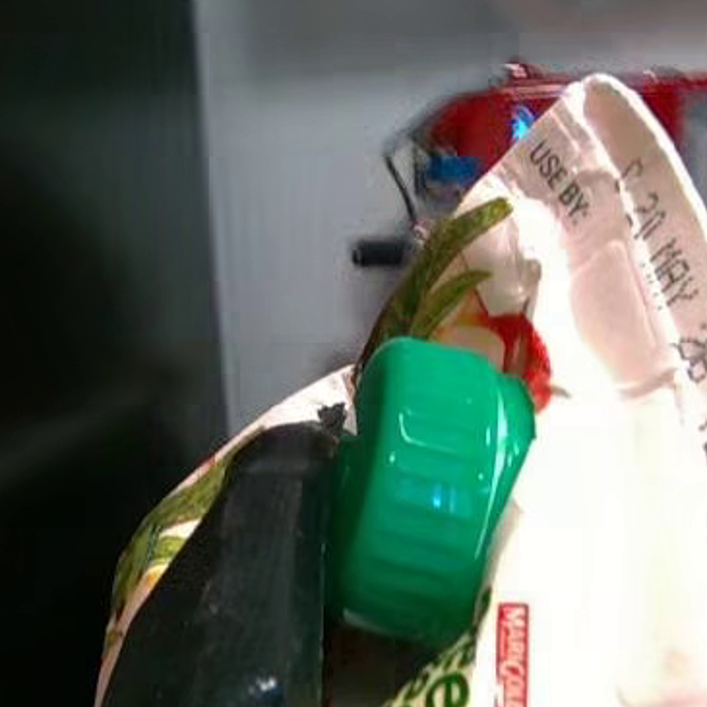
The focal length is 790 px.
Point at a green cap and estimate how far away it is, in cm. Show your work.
Location: (430, 465)
Opposite edges: (373, 629), (466, 351)
Size in the image = √((466 − 373)² + (629 − 351)²) = 293 px
Real size ≈ 2.8 cm
Depth = focal length × real size / size in the image = 790 × 2.8 / 293 = 7.5 cm
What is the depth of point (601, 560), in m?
0.077
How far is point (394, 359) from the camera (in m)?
0.079
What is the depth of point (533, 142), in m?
0.114
